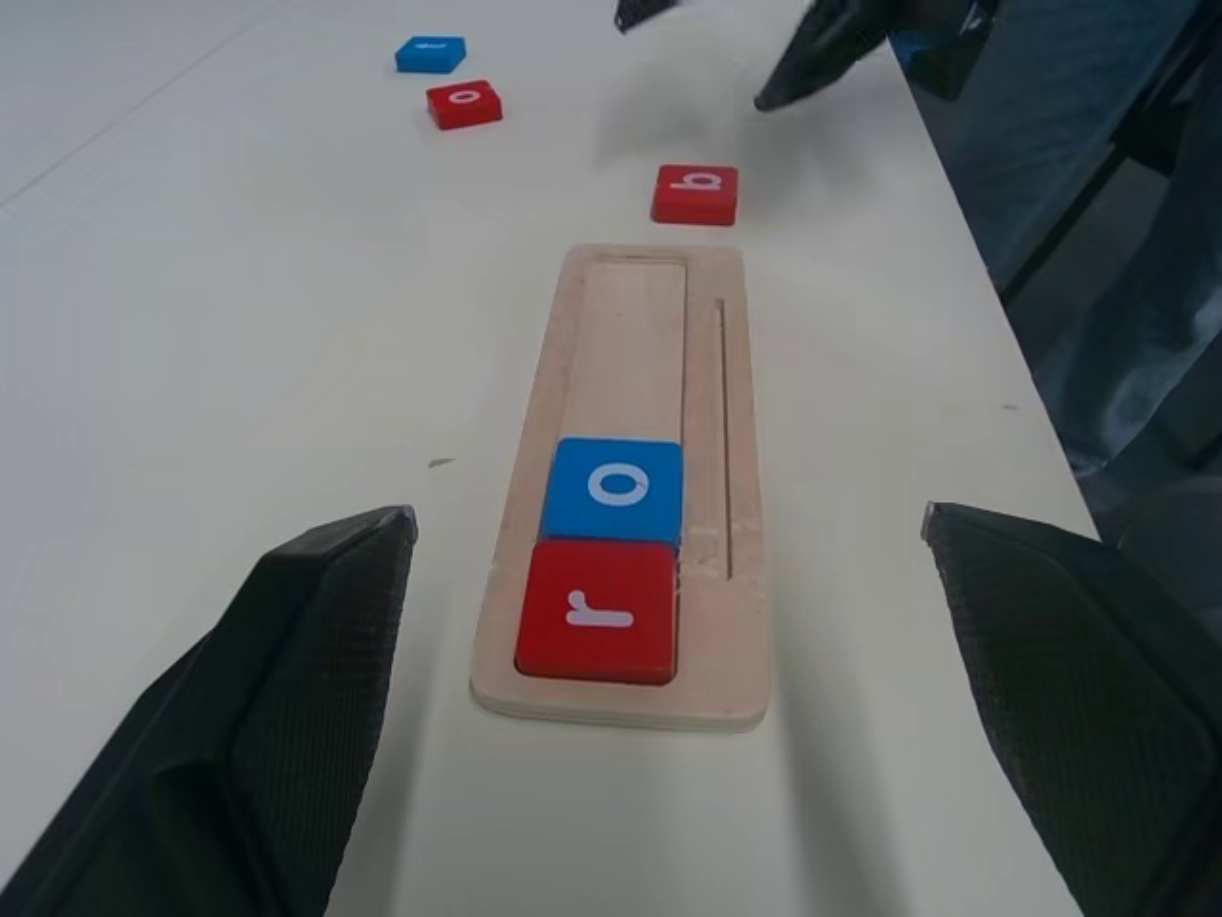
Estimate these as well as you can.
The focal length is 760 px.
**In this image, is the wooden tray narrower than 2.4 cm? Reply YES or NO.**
NO

